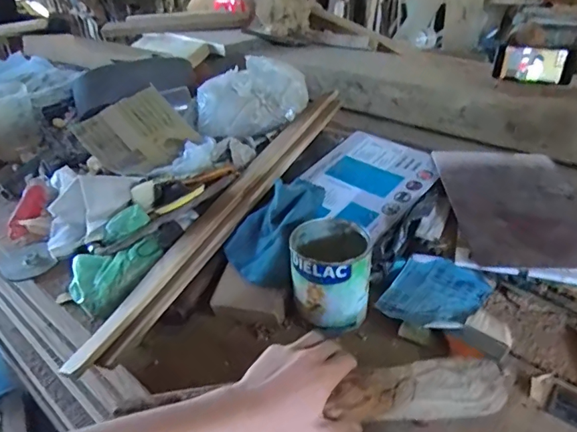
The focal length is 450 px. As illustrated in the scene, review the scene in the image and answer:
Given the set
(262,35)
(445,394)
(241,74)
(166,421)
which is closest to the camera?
(166,421)

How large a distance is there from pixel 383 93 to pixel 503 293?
0.73m

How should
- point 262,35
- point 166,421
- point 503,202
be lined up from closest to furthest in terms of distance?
point 166,421
point 503,202
point 262,35

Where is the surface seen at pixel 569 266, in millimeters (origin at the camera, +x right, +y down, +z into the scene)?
(352, 63, 566)

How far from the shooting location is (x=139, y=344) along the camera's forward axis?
0.54 m

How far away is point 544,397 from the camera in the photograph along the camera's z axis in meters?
0.48

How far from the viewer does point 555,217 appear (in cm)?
62.9

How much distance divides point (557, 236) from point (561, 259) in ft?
0.13

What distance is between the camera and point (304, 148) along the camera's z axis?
33.67 inches

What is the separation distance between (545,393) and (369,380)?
0.656 ft

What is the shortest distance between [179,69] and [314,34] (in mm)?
675

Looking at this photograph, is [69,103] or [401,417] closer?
[401,417]

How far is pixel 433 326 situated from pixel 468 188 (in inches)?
10.06

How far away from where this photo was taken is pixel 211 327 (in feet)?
1.90

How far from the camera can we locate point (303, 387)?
1.305 ft

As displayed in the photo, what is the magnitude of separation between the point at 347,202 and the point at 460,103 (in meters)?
0.52

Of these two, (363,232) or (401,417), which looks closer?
(401,417)

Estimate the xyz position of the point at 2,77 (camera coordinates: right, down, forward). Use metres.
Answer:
(-0.771, -0.372, 1.217)

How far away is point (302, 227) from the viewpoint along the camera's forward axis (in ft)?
1.92

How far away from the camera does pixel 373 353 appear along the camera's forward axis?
54.2 centimetres

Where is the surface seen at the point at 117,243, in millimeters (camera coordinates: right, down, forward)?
(-262, 43, 692)

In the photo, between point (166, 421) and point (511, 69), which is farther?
point (511, 69)

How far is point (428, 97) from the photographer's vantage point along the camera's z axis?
1.12m
